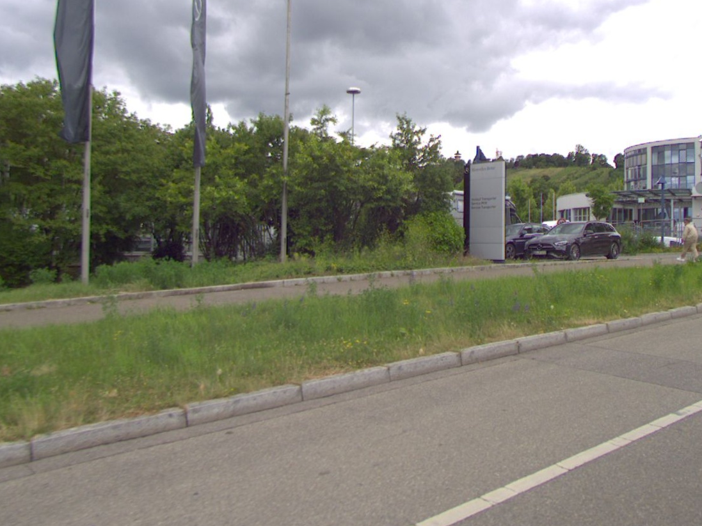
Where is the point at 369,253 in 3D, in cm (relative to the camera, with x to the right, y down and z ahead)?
(51, -26, 1753)

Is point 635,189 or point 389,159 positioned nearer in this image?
point 389,159

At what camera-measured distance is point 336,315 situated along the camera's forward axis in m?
8.07

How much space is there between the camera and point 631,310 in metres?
9.60

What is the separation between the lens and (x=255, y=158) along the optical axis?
65.0ft

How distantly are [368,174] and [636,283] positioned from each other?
6.79 meters

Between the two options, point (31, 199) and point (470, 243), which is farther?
point (470, 243)

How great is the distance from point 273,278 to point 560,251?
12042 mm

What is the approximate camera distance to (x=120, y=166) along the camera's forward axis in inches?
661

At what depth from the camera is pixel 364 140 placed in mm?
18808

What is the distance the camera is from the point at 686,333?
28.5ft

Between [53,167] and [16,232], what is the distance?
1931mm

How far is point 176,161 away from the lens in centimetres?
1857

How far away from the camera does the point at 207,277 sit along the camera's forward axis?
12.8 metres

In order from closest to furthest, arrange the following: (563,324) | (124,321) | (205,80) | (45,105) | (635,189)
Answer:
(124,321)
(563,324)
(205,80)
(45,105)
(635,189)

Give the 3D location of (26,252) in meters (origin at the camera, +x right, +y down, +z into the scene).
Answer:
(-8.26, -0.26, 16.31)

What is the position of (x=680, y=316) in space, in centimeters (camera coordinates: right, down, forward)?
(528, 81, 1019)

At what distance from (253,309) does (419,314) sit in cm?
220

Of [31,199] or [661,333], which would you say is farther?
[31,199]

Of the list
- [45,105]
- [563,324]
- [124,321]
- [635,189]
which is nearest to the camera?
[124,321]

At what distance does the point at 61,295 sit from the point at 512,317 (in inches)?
302

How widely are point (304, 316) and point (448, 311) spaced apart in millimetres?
2177

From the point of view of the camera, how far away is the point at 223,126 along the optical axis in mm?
20502
